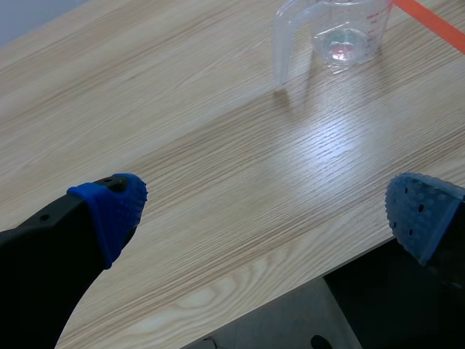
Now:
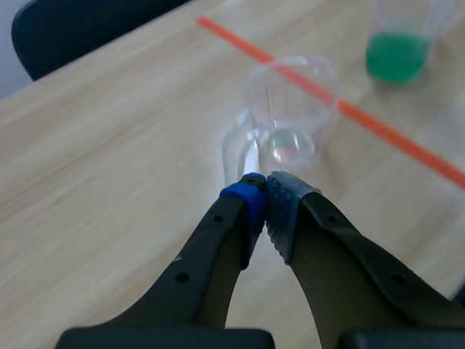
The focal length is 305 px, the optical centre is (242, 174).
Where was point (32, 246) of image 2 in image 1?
[111, 108]
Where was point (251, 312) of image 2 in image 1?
[273, 177]
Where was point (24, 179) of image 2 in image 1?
[111, 58]
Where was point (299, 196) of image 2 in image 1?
on the gripper
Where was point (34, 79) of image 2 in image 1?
out of view
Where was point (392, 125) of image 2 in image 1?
out of view
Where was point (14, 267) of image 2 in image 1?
[97, 121]
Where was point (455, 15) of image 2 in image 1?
out of view
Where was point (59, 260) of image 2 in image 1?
[129, 120]
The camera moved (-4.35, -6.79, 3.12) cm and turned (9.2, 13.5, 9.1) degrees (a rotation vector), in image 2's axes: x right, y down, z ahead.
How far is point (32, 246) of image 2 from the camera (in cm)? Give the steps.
Same point in image 1: (111, 108)
Lens distortion: small
With the camera's turn undone = (111, 108) rotated by (-9.2, -13.5, -9.1) degrees = (11, 182)
Disparity in y = 182 − 246 = -64 px
Pixels from centre = 182 − 174 = 8 px
Depth = (focal length × move down − pixels from centre × move ahead) ÷ disparity = (305 × (-6.79) − 8 × 3.12) ÷ (-64) = (-2070.95 − 24.96) ÷ (-64) = -2095.91 ÷ (-64) = 32.7 cm
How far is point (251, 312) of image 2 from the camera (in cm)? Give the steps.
Same point in image 1: (273, 177)
Lens distortion: small
With the camera's turn undone = (273, 177) rotated by (-9.2, -13.5, -9.1) degrees = (205, 227)
Disparity in y = 227 − 312 = -85 px
Pixels from centre = 227 − 174 = 53 px
Depth = (focal length × move down − pixels from centre × move ahead) ÷ disparity = (305 × (-6.79) − 53 × 3.12) ÷ (-85) = (-2070.95 − 165.36) ÷ (-85) = -2236.31 ÷ (-85) = 26.3 cm
